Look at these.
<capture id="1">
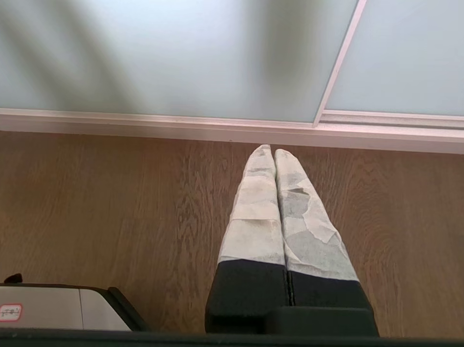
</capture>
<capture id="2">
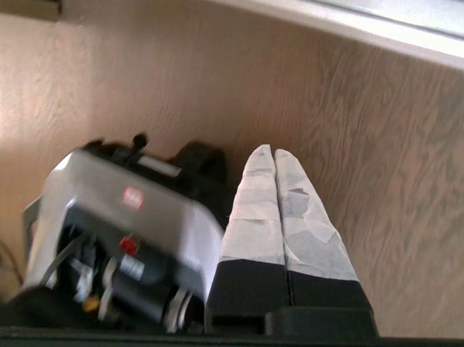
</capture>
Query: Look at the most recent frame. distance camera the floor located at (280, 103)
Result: 56.9 centimetres
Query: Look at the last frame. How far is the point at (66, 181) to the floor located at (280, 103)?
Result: 38.8 centimetres
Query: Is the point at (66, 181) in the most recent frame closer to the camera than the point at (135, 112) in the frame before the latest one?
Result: yes
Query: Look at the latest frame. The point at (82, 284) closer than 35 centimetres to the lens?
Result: no
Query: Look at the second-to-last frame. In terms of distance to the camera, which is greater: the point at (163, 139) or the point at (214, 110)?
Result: the point at (163, 139)
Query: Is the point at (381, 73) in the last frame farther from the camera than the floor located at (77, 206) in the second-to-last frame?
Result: no
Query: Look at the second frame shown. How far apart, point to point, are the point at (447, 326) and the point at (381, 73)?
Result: 47.7 centimetres
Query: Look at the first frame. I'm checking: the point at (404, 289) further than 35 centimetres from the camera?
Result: yes
